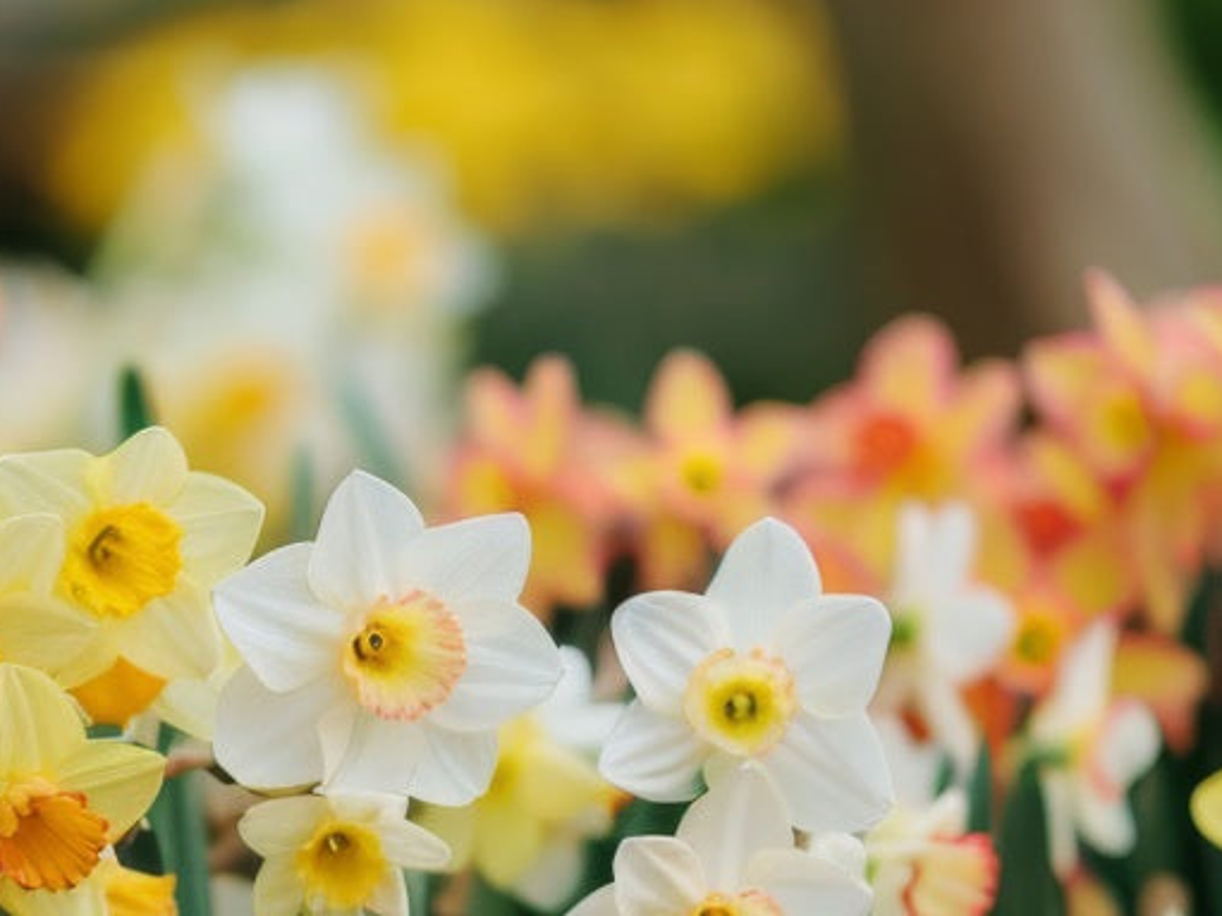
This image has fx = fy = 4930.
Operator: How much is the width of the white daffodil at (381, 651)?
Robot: 70 mm
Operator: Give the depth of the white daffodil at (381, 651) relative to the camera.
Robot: 976 mm
